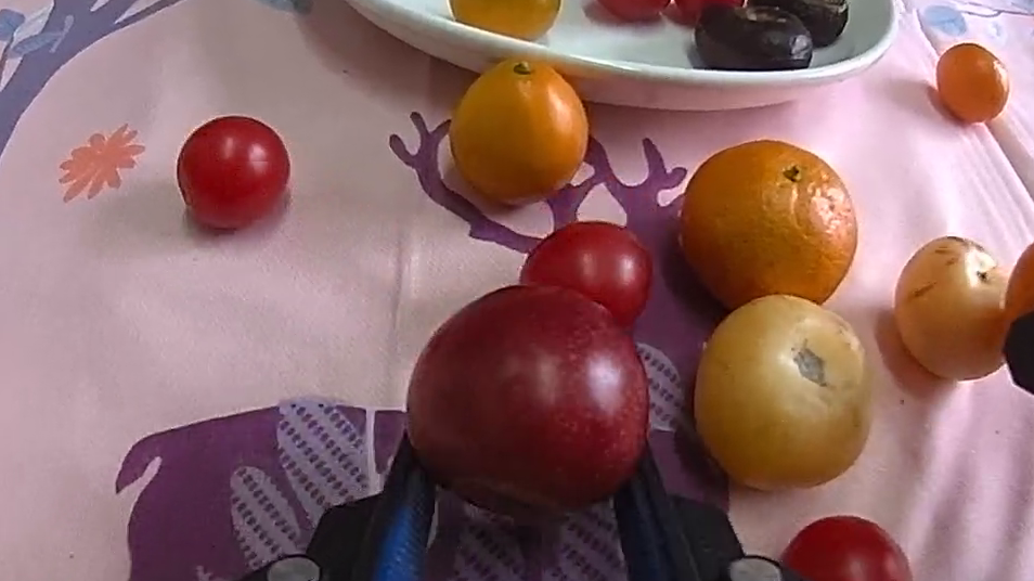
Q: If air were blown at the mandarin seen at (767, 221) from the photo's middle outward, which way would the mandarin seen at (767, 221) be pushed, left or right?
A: right
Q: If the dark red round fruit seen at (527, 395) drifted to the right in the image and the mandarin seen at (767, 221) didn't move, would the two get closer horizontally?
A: yes
